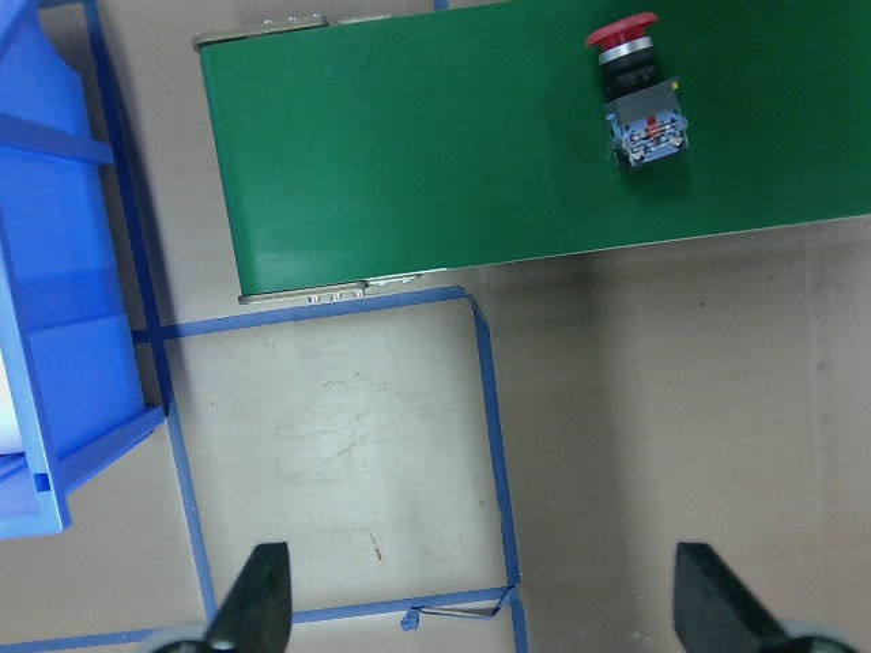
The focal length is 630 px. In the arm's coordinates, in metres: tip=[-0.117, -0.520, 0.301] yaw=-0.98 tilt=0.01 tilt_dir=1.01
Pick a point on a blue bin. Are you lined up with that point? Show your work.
Blue bin: at (74, 408)
Spot straight below the gripper: (461, 364)
Gap right in the picture ≈ -0.236 m
Gap up in the picture ≈ -0.007 m
Picture right, in the arm's axes = (cos(yaw), sin(yaw)) = (cos(-0.98), sin(-0.98)) = (0.557, -0.830)
Picture up, in the arm's axes = (-sin(yaw), cos(yaw)) = (0.830, 0.557)
Move = gap right * picture right + gap up * picture up = -0.236 * (0.557, -0.830) + (-0.007) * (0.830, 0.557) = (-0.137, 0.192) m
New position = tip + move = (-0.117, -0.520) + (-0.137, 0.192) = (-0.254, -0.328) m
Length of the move = sqrt((-0.137)^2 + 0.192^2) = 0.236 m
Lined up (within 0.02 m)? 0.236 >= 0.02, so no
